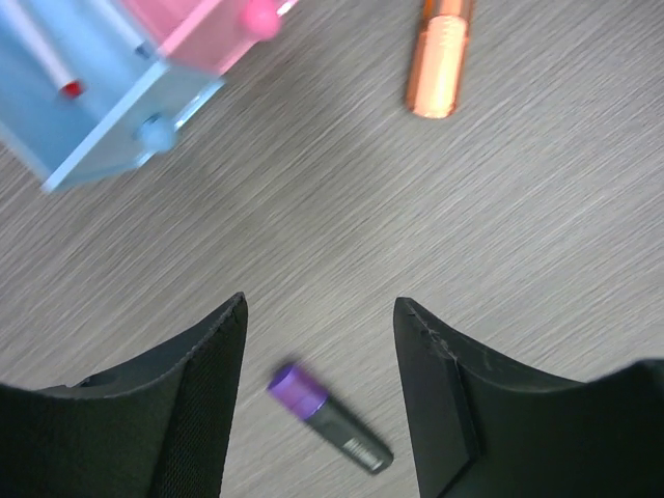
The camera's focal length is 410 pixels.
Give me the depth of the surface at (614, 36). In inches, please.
The depth is 8.6 in.
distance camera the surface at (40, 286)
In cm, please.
It's roughly 26.2 cm from the lens.
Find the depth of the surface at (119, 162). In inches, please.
Estimated at 8.2 in.
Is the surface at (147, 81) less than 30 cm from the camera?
yes
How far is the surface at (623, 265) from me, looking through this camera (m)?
I'd estimate 0.256 m.
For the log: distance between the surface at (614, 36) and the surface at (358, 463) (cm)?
Close to 30.6 cm.
